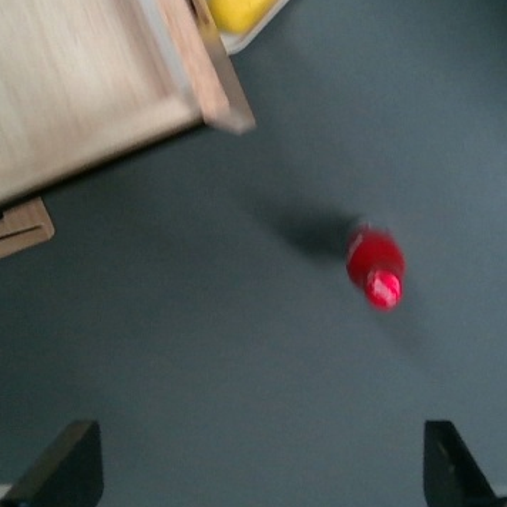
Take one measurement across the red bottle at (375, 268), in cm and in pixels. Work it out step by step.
Physical size ≈ 5.0 cm
Edges: (347, 265), (405, 272)
Size in the image = √((405 - 347)² + (272 - 265)²) = 58 px
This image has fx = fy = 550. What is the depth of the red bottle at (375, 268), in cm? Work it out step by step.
Depth = focal length · physical size / size in the image = 550 · 5.0 / 58 = 47.4 cm
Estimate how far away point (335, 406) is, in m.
0.64
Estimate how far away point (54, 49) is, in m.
0.32
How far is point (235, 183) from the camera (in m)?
0.59
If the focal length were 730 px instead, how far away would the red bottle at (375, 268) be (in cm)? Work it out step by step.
Depth = focal length · physical size / size in the image = 730 · 5.0 / 58 = 62.9 cm
